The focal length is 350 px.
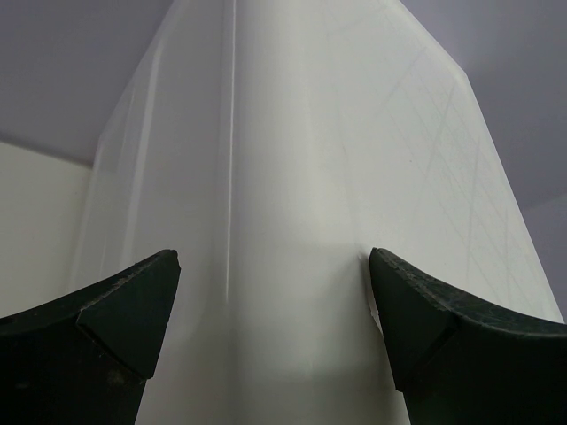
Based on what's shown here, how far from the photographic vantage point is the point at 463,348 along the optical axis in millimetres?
71

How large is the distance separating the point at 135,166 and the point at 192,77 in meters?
0.095

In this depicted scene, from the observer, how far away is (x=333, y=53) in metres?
0.199

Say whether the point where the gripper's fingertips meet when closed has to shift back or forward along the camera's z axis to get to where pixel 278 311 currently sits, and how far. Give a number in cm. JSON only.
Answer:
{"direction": "back", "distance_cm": 3.5}

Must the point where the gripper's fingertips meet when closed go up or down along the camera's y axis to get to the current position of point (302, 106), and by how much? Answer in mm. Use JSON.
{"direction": "up", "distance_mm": 66}

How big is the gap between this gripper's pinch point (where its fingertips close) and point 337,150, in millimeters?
57

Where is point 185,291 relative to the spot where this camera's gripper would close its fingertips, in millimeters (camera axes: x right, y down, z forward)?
(-39, 17, 4)

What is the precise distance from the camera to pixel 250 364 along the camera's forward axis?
11.0 cm

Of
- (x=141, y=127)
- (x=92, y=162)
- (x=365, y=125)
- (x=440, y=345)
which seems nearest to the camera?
(x=440, y=345)

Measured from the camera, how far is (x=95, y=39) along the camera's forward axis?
1.248ft

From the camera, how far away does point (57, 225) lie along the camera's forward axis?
497 mm

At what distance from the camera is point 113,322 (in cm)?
9.5

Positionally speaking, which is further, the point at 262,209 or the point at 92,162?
the point at 92,162

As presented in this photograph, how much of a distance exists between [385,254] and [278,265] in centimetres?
4.2

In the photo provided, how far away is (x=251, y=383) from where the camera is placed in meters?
0.108

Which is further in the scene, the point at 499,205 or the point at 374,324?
the point at 499,205

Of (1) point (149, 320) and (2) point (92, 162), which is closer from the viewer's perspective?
(1) point (149, 320)

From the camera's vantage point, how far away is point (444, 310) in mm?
80

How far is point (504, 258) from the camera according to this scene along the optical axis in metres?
0.276

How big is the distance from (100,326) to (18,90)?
48.6cm

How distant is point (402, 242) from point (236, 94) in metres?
0.109

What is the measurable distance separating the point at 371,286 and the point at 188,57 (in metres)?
0.205

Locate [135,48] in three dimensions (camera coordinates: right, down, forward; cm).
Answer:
(-17.0, -19.2, 38.9)

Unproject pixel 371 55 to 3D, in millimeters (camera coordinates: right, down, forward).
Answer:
(60, -114, 243)

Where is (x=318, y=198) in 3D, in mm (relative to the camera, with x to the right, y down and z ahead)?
(13, -8, 140)

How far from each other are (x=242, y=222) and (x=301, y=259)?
2.7cm

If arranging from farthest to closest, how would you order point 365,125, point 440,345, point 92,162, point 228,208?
1. point 92,162
2. point 365,125
3. point 228,208
4. point 440,345
